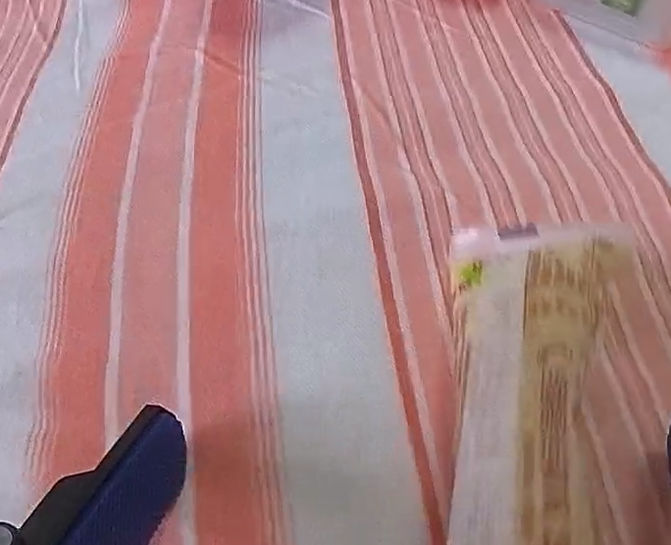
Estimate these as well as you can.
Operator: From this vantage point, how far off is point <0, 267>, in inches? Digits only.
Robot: 5.7
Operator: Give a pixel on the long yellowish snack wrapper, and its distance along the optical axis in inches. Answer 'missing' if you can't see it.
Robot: <543, 458>, 3.4 inches
